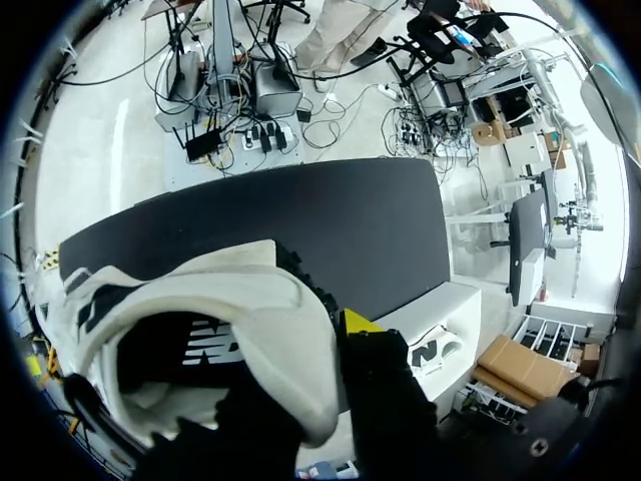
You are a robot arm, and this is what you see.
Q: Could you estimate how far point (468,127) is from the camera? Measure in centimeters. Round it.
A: 159 centimeters
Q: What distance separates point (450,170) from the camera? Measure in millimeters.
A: 1663 millimeters
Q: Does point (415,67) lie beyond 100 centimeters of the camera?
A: yes
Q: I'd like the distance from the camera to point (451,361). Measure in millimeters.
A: 489 millimeters
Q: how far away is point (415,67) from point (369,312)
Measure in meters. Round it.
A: 2.27 meters
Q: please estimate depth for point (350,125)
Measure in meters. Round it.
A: 1.32 meters
